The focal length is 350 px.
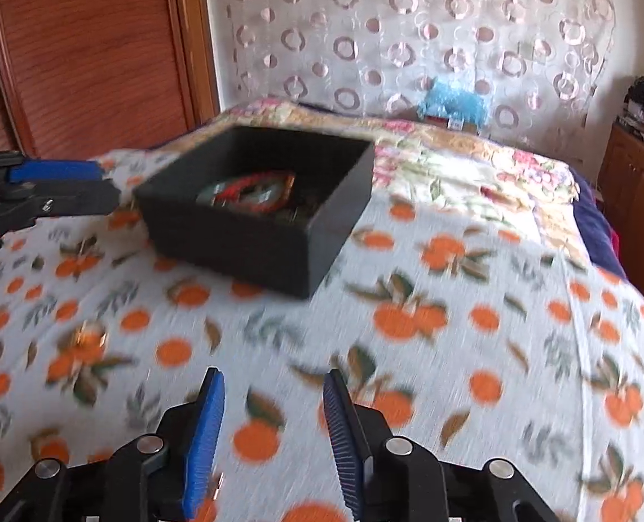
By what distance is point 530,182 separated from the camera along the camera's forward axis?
1006mm

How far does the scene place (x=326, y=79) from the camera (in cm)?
188.7

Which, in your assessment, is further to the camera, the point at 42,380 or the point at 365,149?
the point at 365,149

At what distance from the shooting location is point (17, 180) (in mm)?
141

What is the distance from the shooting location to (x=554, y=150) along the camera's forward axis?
1.582 metres

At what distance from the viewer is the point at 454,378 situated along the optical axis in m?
0.165

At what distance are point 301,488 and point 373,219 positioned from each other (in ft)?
0.649

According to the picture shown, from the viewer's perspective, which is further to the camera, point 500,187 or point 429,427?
point 500,187

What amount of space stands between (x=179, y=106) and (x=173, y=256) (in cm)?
120.8

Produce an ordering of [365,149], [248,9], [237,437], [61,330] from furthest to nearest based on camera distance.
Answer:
1. [248,9]
2. [365,149]
3. [61,330]
4. [237,437]

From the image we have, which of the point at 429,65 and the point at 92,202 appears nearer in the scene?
the point at 92,202

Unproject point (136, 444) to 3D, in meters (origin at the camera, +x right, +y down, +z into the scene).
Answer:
(-0.043, 0.043, 0.065)

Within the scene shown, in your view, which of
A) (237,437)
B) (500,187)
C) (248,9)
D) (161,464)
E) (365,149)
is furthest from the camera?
(248,9)

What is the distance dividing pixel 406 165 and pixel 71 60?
3.417ft

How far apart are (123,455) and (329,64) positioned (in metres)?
2.141

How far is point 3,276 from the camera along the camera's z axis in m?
0.219

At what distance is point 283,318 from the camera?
19.4cm

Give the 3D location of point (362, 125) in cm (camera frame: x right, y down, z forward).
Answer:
(16.4, -51.7, 126.0)

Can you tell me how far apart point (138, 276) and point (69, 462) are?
13.6cm

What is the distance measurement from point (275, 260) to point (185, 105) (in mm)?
1300

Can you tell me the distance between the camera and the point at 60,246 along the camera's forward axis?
0.816 ft

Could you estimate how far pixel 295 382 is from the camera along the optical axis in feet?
0.536

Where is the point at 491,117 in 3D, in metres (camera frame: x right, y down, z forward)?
(0.969, -0.815, 1.674)
